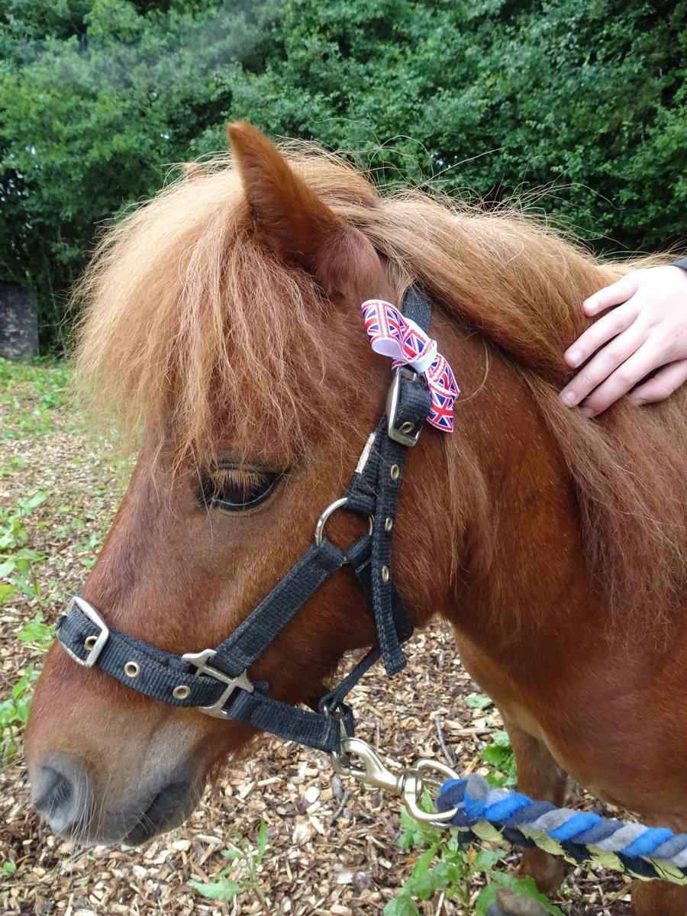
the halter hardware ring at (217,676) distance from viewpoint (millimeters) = 399
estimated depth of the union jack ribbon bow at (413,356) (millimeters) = 402
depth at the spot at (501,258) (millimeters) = 460
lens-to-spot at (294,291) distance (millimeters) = 397
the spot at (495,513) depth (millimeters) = 449
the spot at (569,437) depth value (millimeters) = 448
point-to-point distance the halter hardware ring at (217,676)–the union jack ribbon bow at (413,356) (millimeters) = 220
